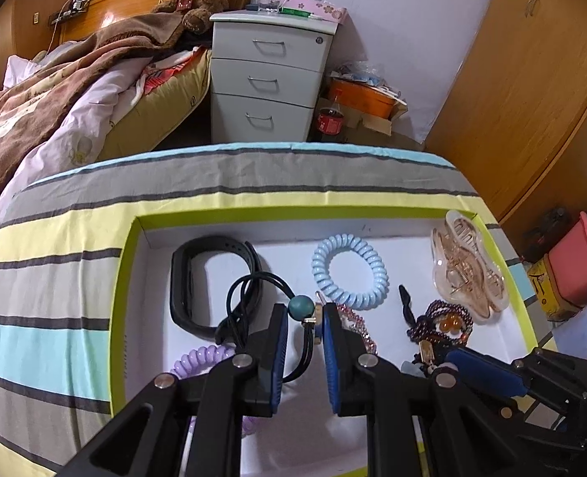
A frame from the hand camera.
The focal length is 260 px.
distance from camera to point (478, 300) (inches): 5.8
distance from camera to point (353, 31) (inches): 34.1
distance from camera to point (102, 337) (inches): 4.5
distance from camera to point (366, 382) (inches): 2.7
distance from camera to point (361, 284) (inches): 6.5
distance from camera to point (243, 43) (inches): 24.9
